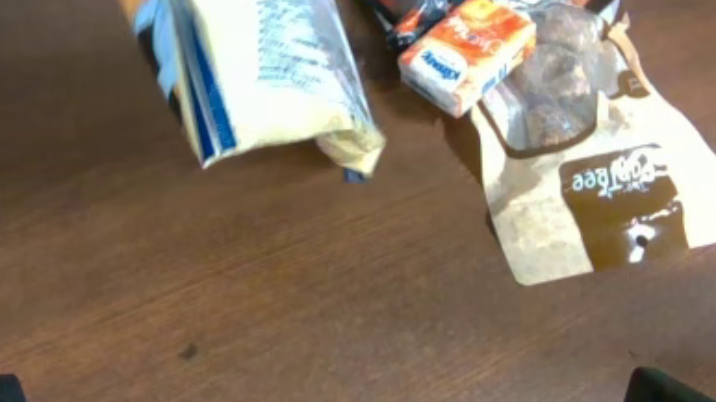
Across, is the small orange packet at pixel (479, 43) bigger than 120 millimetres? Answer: no
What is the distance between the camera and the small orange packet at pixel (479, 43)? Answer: about 376 millimetres
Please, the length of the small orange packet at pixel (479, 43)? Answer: about 78 millimetres
